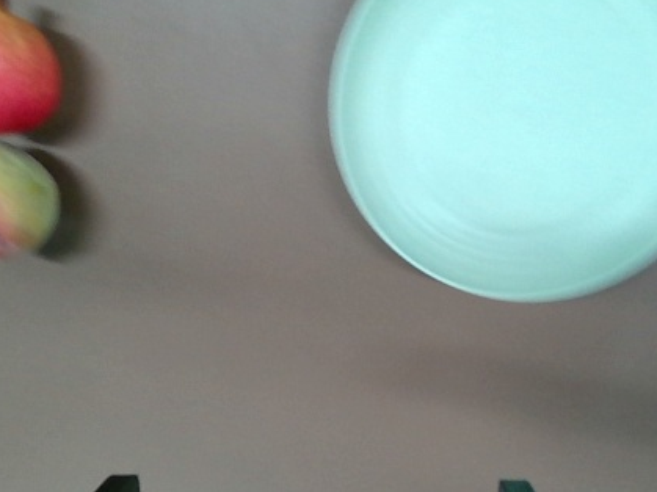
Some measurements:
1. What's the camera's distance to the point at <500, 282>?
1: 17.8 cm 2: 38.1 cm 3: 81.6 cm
2
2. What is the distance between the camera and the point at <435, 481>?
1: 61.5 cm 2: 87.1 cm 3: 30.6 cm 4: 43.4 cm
4
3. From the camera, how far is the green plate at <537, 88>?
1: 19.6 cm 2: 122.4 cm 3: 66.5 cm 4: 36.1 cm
4
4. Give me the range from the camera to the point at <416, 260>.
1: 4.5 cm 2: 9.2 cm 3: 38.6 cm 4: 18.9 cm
3
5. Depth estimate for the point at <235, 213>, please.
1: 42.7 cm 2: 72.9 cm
1
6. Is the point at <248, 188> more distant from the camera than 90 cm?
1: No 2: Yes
1
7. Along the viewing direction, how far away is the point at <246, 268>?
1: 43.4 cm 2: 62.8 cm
1
